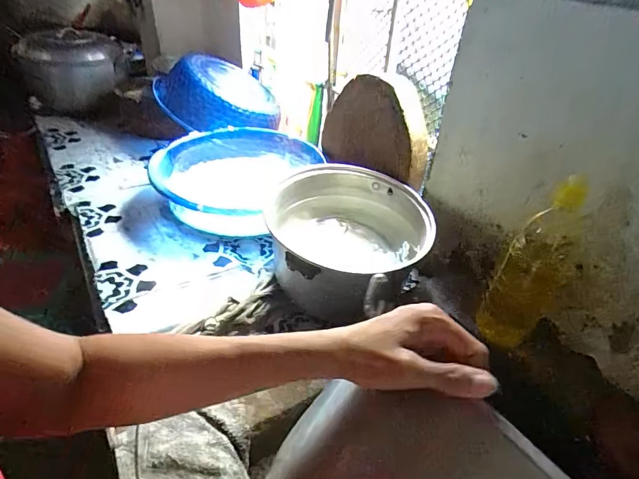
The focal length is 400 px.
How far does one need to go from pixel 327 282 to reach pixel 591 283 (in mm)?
376

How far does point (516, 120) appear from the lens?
1.760ft

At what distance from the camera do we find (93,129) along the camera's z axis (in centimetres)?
120.6

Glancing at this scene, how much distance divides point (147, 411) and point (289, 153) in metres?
0.78

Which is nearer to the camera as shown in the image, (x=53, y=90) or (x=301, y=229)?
(x=301, y=229)

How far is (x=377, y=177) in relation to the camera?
73.3cm

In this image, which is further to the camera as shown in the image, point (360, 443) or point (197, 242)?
point (197, 242)

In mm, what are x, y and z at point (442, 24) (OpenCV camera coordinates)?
(209, -365, 660)

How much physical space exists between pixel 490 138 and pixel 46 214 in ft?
6.13

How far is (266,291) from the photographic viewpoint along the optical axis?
2.221 feet

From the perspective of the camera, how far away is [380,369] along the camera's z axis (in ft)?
0.87

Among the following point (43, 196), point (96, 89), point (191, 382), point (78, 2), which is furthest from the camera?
point (78, 2)

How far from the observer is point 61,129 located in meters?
1.19

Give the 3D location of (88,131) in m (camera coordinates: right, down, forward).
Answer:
(-0.664, -0.314, 1.194)

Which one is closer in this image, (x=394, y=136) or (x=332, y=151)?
(x=394, y=136)

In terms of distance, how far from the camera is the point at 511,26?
49.8 cm

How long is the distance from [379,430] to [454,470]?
0.06 meters

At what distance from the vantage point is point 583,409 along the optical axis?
54.1 centimetres

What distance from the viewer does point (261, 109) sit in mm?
1125

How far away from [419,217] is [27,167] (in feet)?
5.82

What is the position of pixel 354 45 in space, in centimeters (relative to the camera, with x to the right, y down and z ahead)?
(8.2, -44.4, 90.0)

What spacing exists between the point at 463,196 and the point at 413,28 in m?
0.33

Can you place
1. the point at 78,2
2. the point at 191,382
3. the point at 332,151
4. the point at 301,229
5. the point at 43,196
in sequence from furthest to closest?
1. the point at 78,2
2. the point at 43,196
3. the point at 332,151
4. the point at 301,229
5. the point at 191,382
